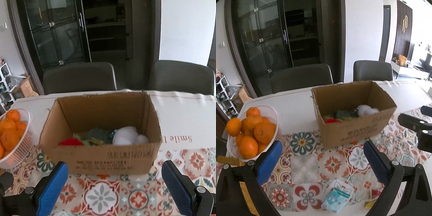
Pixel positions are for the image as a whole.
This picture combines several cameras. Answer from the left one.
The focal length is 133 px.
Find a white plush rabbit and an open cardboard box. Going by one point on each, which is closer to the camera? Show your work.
White plush rabbit: pixel (128, 137), depth ≈ 29.5 cm
Open cardboard box: pixel (112, 156), depth ≈ 24.4 cm
Depths: 24.4 < 29.5
Closer: open cardboard box
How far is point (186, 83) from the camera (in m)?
0.559
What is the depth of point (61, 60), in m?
1.360
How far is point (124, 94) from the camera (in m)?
0.312
